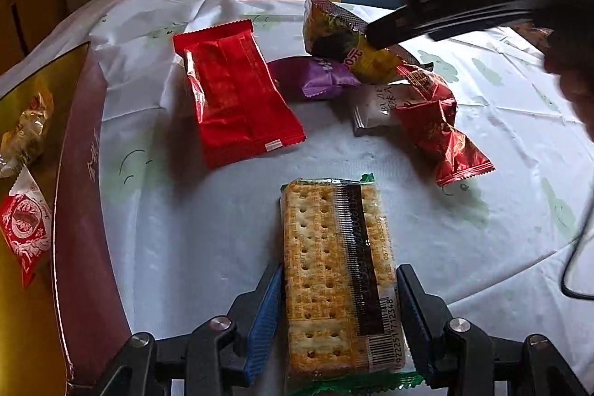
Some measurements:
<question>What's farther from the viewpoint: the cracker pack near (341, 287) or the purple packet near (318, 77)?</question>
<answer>Of the cracker pack near (341, 287) and the purple packet near (318, 77), the more remote from the camera is the purple packet.</answer>
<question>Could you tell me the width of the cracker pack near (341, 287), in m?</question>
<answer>The real width of the cracker pack near (341, 287) is roughly 0.044m.</answer>
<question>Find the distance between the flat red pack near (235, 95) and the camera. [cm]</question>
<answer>Looking through the camera, the flat red pack near (235, 95) is about 15.5cm away.</answer>
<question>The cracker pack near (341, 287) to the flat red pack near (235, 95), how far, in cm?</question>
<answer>The distance from the cracker pack near (341, 287) to the flat red pack near (235, 95) is 12.5cm.</answer>
